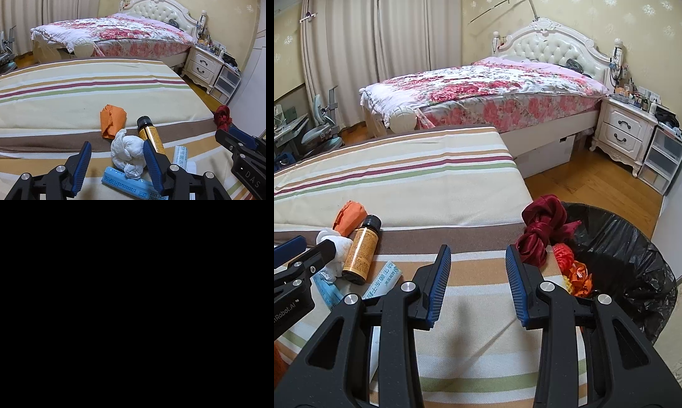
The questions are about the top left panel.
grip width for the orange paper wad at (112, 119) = 3.3 centimeters
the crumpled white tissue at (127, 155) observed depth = 11.2 centimeters
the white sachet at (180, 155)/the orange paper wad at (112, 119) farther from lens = the orange paper wad
